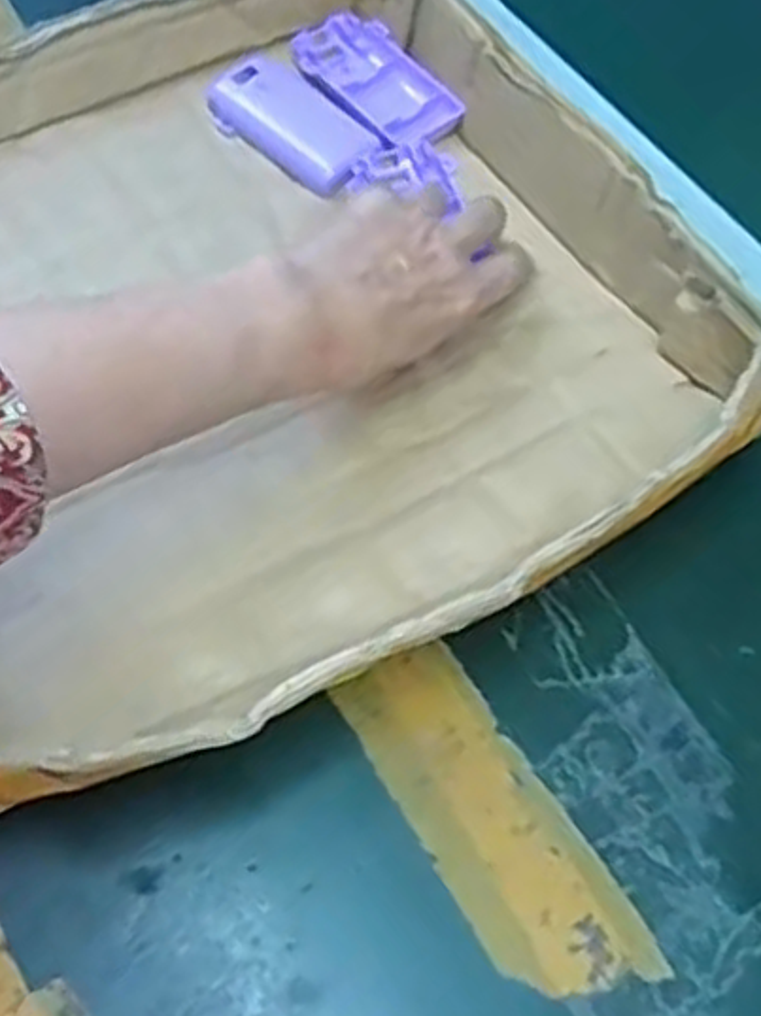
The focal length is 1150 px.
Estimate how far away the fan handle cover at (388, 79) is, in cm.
59.0
